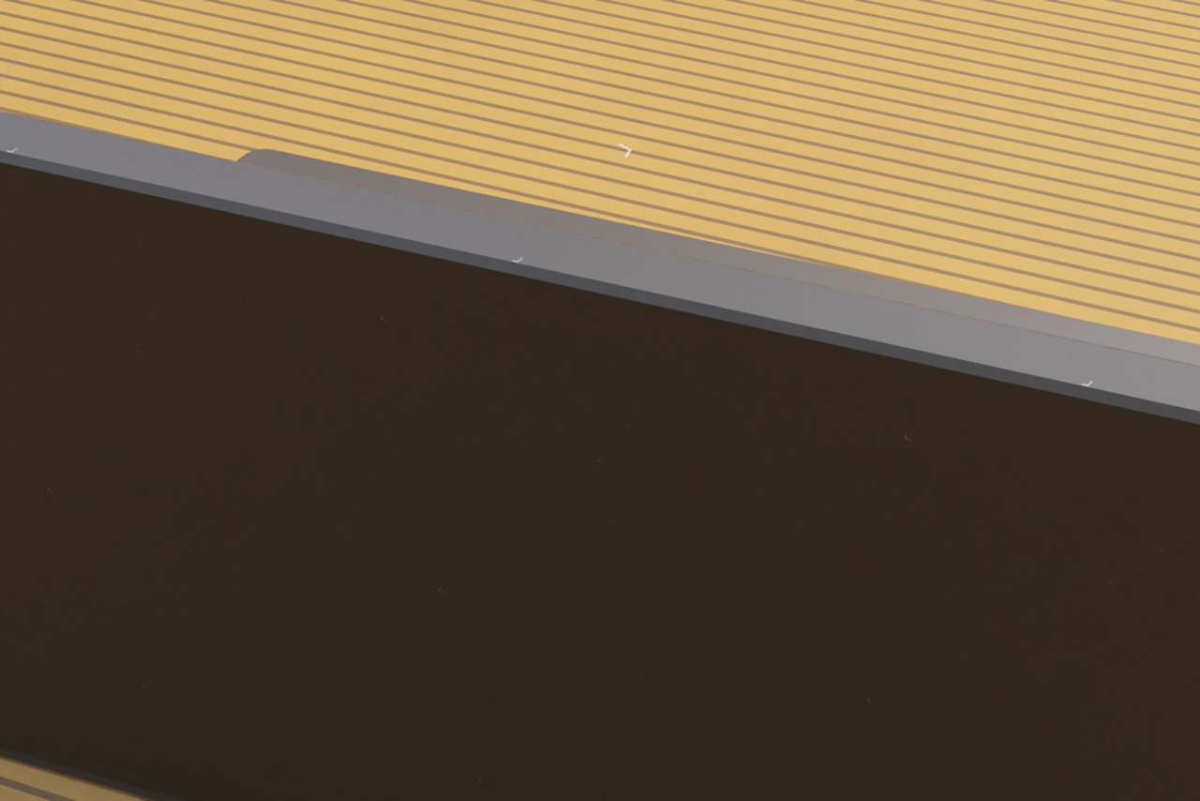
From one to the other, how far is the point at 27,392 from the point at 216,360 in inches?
1.59

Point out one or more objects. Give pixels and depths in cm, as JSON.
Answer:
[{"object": "laptop", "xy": [562, 506], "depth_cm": 27.3}]

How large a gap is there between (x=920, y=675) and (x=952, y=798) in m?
0.04

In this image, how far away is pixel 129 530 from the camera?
0.32 m

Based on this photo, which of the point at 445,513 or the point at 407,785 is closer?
the point at 445,513

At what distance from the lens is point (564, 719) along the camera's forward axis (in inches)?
12.86

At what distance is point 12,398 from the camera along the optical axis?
0.30 meters

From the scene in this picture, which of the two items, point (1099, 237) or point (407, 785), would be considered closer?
point (407, 785)

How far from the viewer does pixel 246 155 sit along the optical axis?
582 mm

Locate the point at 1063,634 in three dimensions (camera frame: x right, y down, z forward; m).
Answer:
(0.060, 0.031, 0.259)

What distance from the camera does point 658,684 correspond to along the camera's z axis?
306 mm

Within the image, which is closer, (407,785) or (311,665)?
(311,665)

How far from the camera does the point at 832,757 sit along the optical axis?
30.8 centimetres

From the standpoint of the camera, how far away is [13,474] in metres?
0.32

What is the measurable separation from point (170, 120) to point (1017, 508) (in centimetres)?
43.0

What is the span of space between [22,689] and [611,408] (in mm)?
192

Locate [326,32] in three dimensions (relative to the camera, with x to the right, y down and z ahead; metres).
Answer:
(-0.090, -0.122, 0.658)

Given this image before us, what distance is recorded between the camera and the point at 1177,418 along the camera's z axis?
218 millimetres
